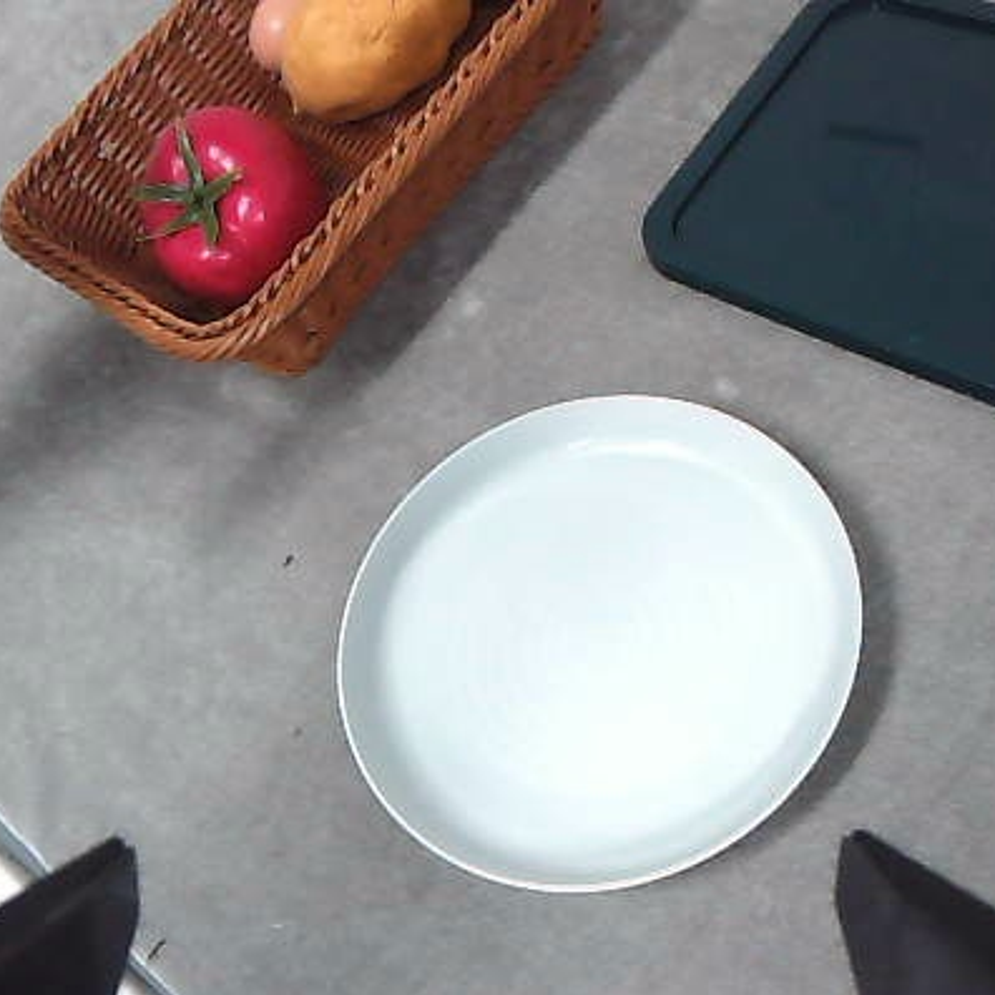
Q1. Side offset from my fingertips to the basket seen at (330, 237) in centimeters? Round it.
A1. left 6cm

Q2. Side offset from my fingertips to the plate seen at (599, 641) in centimeters? Round it.
A2. right 4cm

Q3. Side offset from my fingertips to the tomato in centimeters? Round it.
A3. left 11cm

